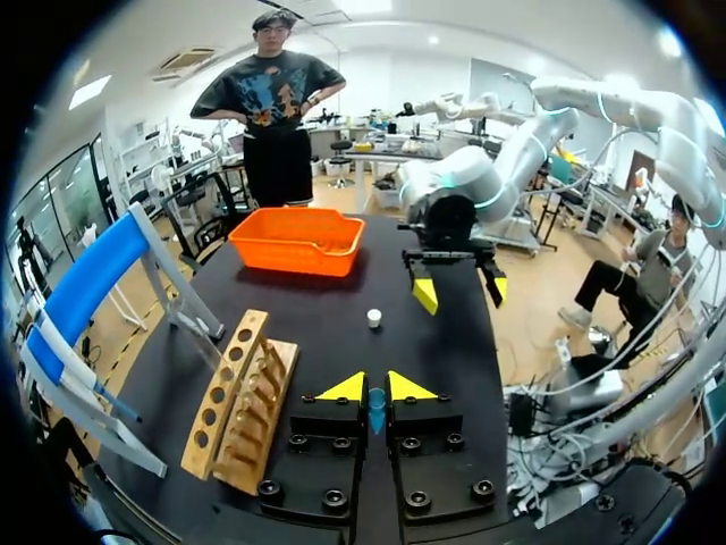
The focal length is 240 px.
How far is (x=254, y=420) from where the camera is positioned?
24.0 centimetres

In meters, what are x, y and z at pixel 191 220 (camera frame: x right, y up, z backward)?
(-2.409, 0.836, -2.410)

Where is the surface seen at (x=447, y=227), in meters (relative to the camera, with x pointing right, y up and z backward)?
(0.104, 0.081, -0.327)

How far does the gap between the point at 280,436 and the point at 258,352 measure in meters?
0.140

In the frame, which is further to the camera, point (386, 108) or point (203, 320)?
point (386, 108)

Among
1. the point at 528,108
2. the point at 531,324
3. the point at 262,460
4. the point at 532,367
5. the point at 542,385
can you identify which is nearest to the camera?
the point at 262,460

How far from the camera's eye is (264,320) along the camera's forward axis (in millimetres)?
304

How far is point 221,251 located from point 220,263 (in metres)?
0.063

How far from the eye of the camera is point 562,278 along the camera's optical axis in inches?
67.59

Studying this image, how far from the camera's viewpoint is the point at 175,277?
282 millimetres

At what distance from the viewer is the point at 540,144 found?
14.97 inches

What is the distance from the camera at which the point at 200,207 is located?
2099 millimetres

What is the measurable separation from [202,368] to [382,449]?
1.049ft

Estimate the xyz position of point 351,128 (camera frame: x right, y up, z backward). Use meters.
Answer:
(-0.390, 2.578, -3.385)

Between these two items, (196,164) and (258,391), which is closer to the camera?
(258,391)

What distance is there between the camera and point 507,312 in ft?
4.705

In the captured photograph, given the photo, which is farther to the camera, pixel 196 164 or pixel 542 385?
pixel 196 164

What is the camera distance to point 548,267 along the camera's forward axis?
5.987 ft

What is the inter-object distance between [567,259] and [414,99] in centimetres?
393.9

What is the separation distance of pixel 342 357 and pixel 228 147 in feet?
9.864

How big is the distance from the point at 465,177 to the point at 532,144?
0.697ft

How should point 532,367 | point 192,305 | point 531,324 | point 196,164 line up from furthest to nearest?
point 196,164, point 531,324, point 532,367, point 192,305

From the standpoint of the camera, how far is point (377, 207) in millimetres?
2435
